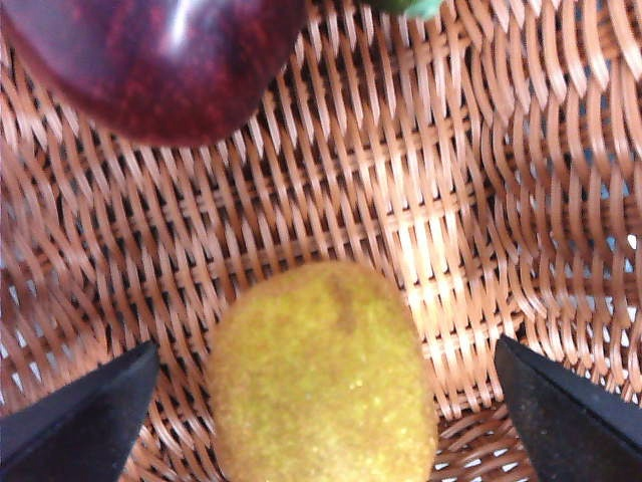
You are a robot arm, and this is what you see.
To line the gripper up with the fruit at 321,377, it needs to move 3 mm to the left.
